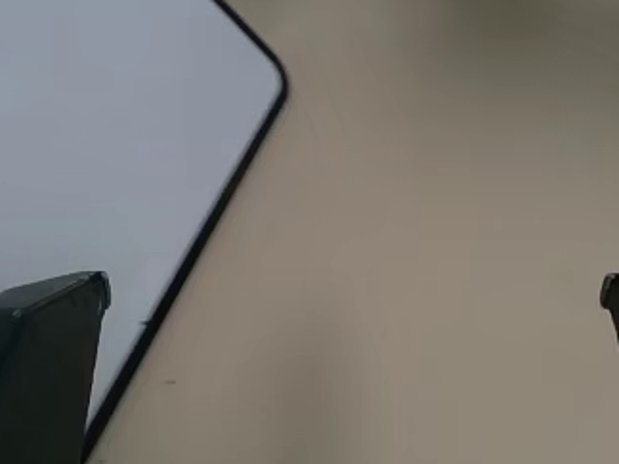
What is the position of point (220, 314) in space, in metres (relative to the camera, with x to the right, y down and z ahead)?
(-0.025, 0.023, 0.213)

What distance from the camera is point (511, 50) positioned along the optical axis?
0.313 meters

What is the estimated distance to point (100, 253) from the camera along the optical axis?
19.8cm

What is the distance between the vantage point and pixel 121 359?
0.627ft

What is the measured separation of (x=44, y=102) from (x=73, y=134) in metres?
0.011

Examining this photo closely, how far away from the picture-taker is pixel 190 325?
0.209 m

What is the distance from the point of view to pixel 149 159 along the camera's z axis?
22.0 cm

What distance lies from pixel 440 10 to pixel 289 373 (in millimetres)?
192

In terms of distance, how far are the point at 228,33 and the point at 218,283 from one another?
3.77 inches

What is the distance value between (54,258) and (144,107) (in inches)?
2.36

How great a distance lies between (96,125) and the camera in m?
0.211

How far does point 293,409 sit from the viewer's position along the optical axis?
7.79 inches

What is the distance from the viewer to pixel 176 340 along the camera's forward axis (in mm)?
204

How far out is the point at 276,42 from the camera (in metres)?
0.298

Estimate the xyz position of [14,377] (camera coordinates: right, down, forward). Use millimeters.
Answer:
(-28, 14, 69)

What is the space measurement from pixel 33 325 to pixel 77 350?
0.055ft

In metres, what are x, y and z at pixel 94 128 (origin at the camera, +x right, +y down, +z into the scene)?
(-0.060, -0.029, 0.210)
